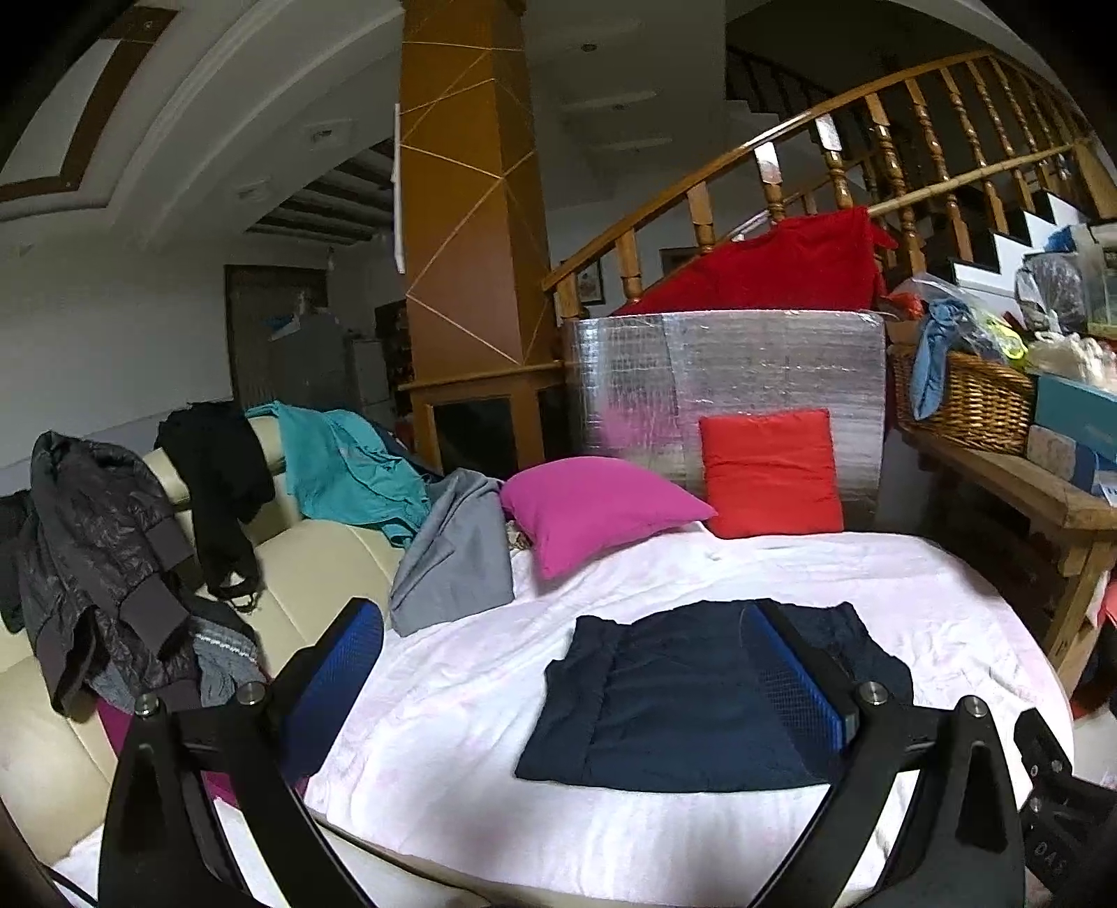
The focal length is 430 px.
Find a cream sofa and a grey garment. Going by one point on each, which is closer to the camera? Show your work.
Cream sofa: pixel (327, 559), depth ≈ 69.6 cm
Grey garment: pixel (454, 559), depth ≈ 82.9 cm
Compare the depths: 69.6 < 82.9
Closer to the camera: cream sofa
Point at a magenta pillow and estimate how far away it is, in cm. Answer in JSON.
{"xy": [594, 506], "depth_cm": 82.6}
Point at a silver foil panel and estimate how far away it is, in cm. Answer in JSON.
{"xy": [726, 369], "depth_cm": 111.1}
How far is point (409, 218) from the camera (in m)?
1.11
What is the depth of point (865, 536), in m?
0.82
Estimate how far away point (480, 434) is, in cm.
125.3
